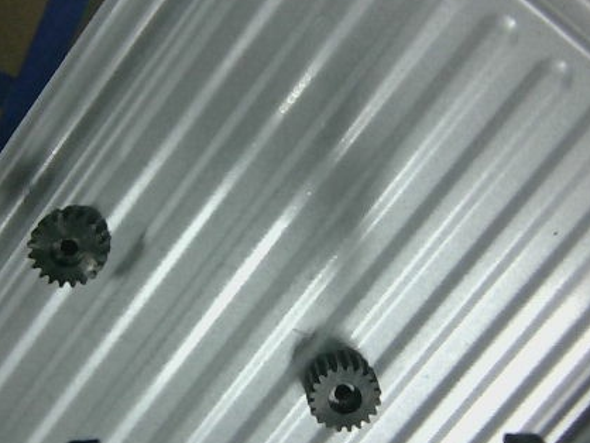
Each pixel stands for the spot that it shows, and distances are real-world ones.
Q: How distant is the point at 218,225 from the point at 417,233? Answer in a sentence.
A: A string stretched from the point at 417,233 to the point at 218,225 would measure 5.8 centimeters.
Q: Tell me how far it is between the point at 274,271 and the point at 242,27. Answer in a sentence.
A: The 3D distance between the point at 274,271 and the point at 242,27 comes to 7.0 centimeters.
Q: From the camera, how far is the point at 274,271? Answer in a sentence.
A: The camera depth at the point at 274,271 is 19.4 centimeters.
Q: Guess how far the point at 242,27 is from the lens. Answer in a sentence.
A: From the look of it, the point at 242,27 is 18.1 centimeters from the camera.
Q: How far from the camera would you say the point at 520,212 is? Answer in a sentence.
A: The point at 520,212 lies at roughly 19.6 centimeters from the camera.
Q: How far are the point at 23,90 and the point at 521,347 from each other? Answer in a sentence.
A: The real-world distance between the point at 23,90 and the point at 521,347 is approximately 16.5 centimeters.
